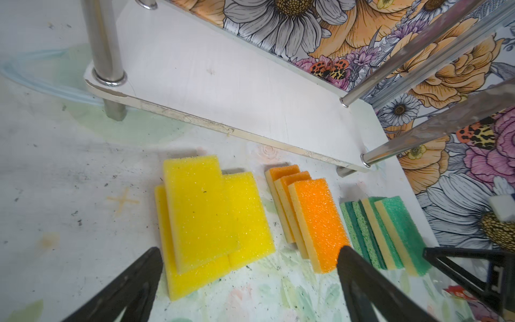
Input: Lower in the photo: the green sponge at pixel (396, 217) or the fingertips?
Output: The fingertips are lower in the photo.
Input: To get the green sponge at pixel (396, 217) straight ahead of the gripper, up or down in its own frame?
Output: It's down in the gripper's frame.
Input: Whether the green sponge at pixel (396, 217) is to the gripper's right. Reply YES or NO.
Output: YES
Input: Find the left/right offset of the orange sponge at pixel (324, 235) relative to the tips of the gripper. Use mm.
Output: My estimate is 105mm to the right.
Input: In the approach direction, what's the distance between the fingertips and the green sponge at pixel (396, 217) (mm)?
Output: Still 179mm.
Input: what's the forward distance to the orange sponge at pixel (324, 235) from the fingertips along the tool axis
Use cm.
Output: Around 12cm forward.
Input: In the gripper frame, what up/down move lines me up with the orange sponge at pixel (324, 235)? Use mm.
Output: The gripper should go 119mm down.
